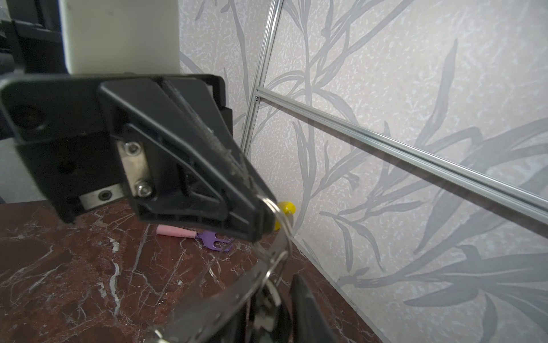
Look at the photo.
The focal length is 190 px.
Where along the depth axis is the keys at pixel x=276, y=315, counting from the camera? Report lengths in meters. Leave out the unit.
0.067

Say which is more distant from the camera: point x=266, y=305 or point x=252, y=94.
point x=252, y=94

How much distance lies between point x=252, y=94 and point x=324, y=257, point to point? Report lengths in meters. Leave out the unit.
0.648

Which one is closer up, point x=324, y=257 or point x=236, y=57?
point x=324, y=257

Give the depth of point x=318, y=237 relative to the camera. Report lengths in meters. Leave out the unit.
0.626

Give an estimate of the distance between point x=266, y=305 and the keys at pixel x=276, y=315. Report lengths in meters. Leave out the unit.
0.005

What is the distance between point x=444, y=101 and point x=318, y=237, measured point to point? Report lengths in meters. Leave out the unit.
0.449

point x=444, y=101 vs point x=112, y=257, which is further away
point x=112, y=257

